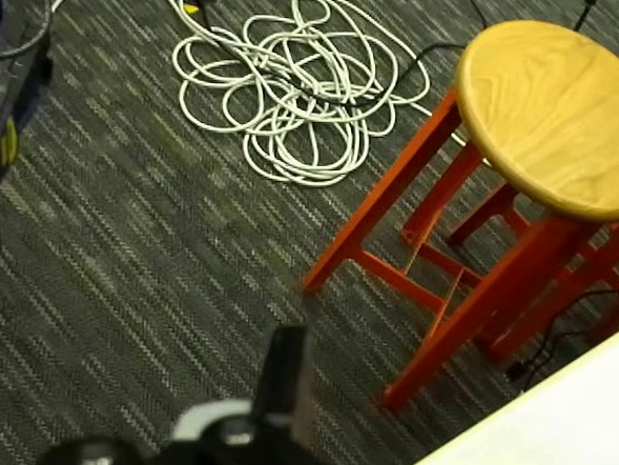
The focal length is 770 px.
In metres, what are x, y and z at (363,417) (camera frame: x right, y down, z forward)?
(0.096, 0.332, 1.366)

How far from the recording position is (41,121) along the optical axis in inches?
63.11

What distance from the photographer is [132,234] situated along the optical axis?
149.5 centimetres

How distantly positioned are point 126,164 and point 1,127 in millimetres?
1056

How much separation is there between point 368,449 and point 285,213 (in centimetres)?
53.7

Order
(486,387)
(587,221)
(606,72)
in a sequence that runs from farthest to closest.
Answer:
(486,387) > (606,72) > (587,221)

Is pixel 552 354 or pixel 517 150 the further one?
pixel 552 354

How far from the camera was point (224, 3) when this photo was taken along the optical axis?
6.622 ft

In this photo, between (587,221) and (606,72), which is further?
(606,72)

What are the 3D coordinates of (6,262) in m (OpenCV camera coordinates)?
(-0.523, 0.054, 1.399)

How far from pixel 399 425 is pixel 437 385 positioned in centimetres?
11.8

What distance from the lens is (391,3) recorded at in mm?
2251

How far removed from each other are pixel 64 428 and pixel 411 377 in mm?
561

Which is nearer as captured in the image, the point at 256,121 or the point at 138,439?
the point at 138,439

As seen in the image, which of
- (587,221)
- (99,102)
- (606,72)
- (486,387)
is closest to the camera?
(587,221)

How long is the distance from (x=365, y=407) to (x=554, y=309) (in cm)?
38.2

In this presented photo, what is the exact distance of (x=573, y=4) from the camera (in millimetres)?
2569

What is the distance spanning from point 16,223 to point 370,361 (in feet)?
2.260

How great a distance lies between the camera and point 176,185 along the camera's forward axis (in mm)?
1596

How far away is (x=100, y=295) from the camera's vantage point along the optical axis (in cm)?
140.4

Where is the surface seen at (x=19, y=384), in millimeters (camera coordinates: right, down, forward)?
(-463, 246, 1277)

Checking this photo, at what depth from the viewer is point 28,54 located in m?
0.576

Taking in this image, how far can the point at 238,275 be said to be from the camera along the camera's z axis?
1.498 meters
